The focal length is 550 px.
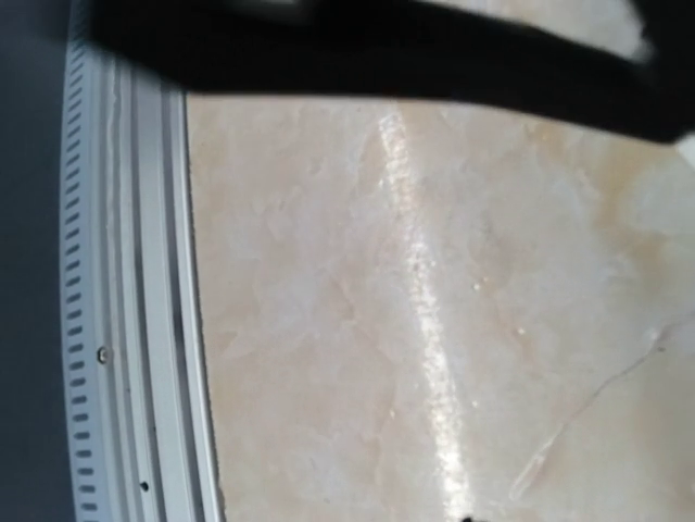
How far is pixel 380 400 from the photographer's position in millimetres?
216

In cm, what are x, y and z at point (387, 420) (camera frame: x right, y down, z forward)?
(1.8, 6.2, 21.3)

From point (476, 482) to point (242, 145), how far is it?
0.191 meters

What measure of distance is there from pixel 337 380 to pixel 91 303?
18.3cm

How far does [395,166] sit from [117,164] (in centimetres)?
19.5

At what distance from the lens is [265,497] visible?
0.239m

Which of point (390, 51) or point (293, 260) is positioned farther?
point (293, 260)

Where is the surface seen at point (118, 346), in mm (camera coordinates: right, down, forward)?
(-129, 49, 306)

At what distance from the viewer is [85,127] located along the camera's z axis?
359 millimetres

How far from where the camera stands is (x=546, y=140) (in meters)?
0.193

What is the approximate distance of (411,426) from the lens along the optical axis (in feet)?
0.680

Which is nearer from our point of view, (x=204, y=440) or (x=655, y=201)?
(x=655, y=201)

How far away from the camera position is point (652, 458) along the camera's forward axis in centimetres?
16.0

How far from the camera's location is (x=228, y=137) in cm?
28.2

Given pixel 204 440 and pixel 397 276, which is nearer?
pixel 397 276

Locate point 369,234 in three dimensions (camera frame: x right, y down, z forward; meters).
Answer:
(0.011, -0.011, 0.228)

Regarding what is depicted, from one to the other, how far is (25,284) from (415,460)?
321mm

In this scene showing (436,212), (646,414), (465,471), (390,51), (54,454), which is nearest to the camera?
(390,51)

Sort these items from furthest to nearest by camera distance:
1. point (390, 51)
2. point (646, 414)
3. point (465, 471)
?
point (465, 471)
point (646, 414)
point (390, 51)

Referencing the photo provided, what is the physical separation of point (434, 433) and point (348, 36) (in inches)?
6.60

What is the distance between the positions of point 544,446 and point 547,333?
0.039 metres

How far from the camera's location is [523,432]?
184 millimetres

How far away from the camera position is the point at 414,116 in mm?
224
